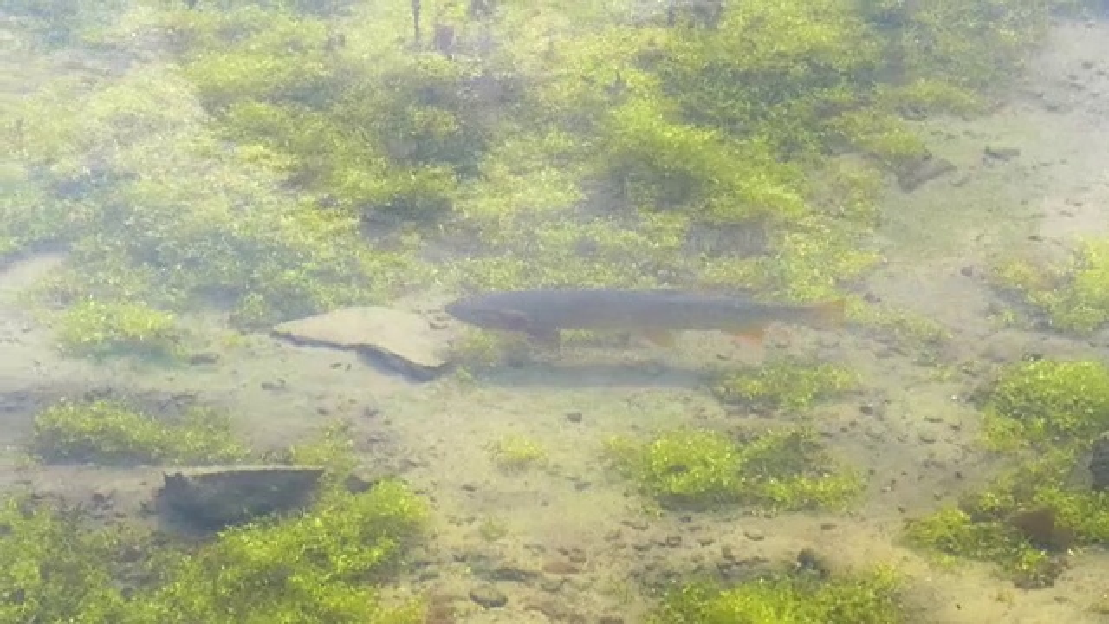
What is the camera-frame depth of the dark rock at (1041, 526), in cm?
602.0
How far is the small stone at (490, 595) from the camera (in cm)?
577.5
